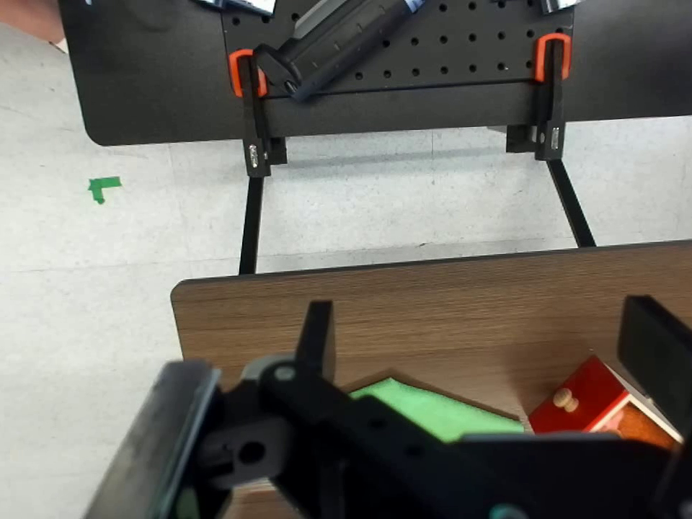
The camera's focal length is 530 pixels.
The depth of the point at (x=85, y=441) is 5.2 ft.
In this photo, of the point at (x=517, y=160) and the point at (x=2, y=449), the one closer to the camera is the point at (x=517, y=160).
The segment joining the point at (x=2, y=449) and the point at (x=87, y=88) has a length of 4.9 ft.
The point at (x=32, y=110) sits deeper in the scene than the point at (x=87, y=88), by 2.5 ft.
